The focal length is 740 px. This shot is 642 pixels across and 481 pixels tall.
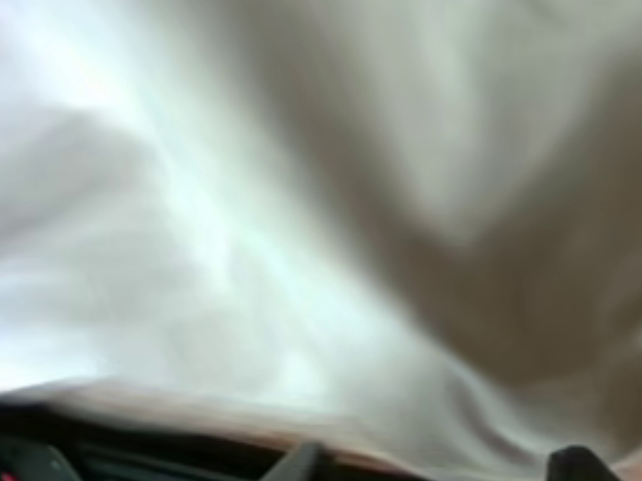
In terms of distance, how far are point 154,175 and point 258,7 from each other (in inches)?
3.73

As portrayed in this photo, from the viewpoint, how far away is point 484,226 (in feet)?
0.730

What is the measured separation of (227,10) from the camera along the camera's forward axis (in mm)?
221

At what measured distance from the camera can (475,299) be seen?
23.9 centimetres

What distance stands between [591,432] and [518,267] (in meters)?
0.071

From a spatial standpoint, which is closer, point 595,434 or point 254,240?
point 595,434

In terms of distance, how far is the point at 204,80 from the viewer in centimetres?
24.0

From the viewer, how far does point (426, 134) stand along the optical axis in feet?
0.704

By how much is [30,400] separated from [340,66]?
324mm

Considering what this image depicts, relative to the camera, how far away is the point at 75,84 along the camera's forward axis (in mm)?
280

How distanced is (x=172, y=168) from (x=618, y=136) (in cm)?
16.1

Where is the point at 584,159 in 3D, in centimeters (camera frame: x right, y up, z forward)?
(7.3, 2.2, 19.4)

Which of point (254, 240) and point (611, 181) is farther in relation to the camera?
point (254, 240)

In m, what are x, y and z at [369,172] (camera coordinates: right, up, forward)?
(0.016, 0.021, 0.232)

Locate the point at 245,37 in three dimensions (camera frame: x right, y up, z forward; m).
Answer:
(-0.022, 0.061, 0.223)

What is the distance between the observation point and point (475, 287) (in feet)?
0.776

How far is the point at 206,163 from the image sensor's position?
0.866 feet

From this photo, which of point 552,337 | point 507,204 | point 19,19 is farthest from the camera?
point 19,19

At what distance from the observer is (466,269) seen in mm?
234

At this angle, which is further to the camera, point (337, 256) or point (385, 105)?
point (337, 256)

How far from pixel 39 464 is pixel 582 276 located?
1.219ft

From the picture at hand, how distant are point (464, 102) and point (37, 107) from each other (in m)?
0.177

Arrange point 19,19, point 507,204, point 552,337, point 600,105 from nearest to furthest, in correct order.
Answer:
point 600,105
point 507,204
point 552,337
point 19,19
